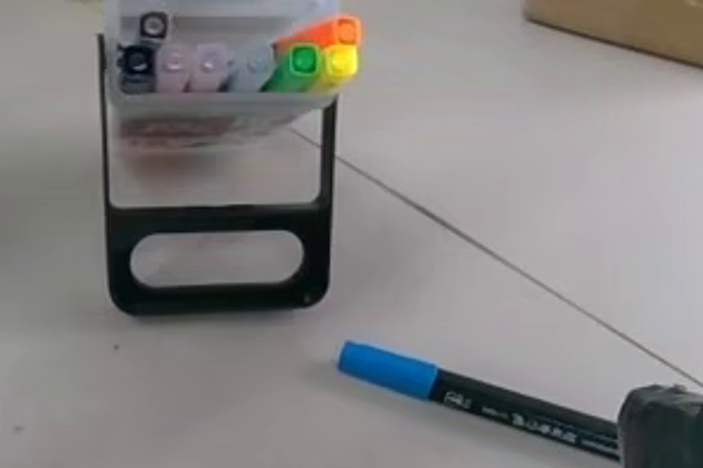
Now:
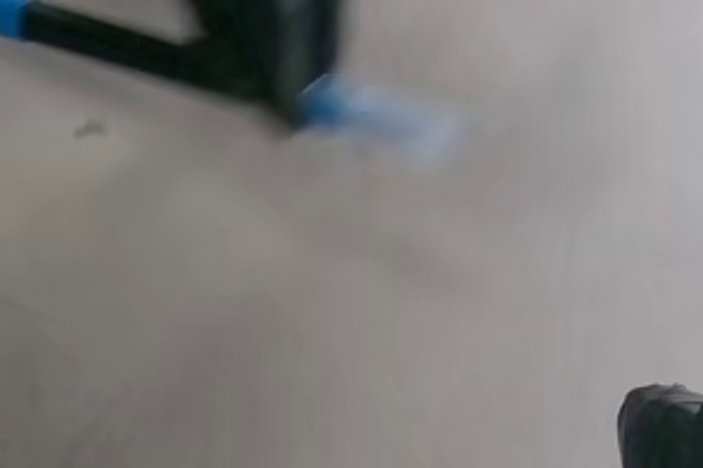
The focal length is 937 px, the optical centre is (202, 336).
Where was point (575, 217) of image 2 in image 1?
out of view
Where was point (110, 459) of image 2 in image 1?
out of view
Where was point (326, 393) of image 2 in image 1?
out of view
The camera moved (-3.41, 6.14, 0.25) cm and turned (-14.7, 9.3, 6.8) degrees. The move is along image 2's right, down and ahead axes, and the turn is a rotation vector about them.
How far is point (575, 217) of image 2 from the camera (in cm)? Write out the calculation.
In image 1: out of view, so can't triangulate
Depth: about 22.7 cm
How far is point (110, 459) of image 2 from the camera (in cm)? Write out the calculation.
In image 1: out of view, so can't triangulate
Depth: about 18.2 cm
